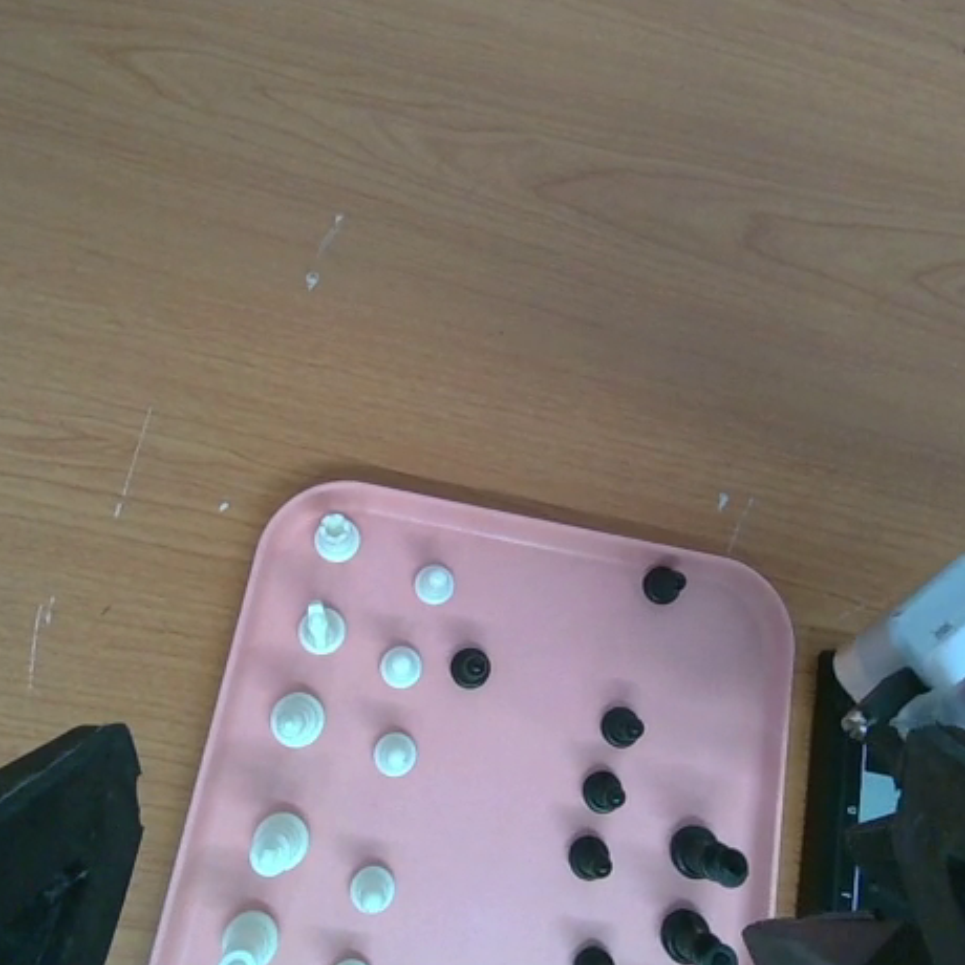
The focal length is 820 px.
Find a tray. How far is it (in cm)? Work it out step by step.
Pixel: (521, 791)
Edge pixels: (211, 727), (783, 768)
Apparent size = sqrt((783 - 211)^2 + (768 - 727)^2) = 573 px
Real size ≈ 22.2 cm
Depth = focal length * real size / apparent size = 820 * 22.2 / 573 = 31.8 cm
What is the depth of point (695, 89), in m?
0.423
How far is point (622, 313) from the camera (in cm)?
38.1
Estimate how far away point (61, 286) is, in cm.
34.0
